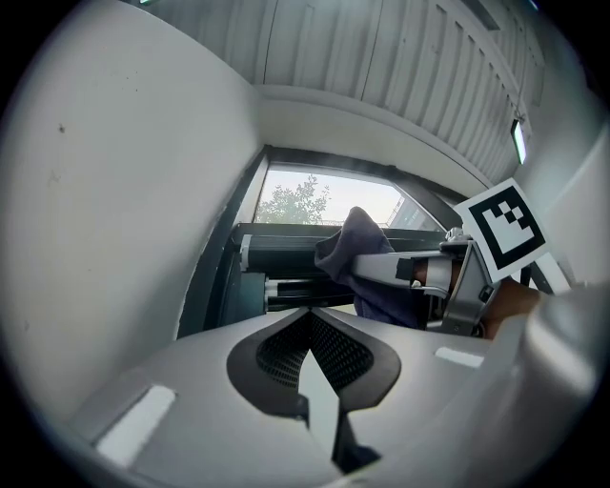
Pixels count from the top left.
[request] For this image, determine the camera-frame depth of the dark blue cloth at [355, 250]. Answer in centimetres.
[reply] 16.3 centimeters
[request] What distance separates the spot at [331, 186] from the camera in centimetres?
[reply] 87.7 centimeters
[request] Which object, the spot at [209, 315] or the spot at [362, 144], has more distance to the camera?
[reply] the spot at [362, 144]
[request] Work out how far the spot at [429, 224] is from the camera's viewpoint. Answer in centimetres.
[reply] 66.1 centimeters
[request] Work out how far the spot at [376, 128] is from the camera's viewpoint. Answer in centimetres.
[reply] 76.1 centimeters
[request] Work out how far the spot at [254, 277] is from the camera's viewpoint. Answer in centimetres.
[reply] 18.1 centimeters
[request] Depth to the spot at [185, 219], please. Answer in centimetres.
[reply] 14.4 centimeters
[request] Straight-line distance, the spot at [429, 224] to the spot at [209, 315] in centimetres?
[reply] 97.1 centimeters
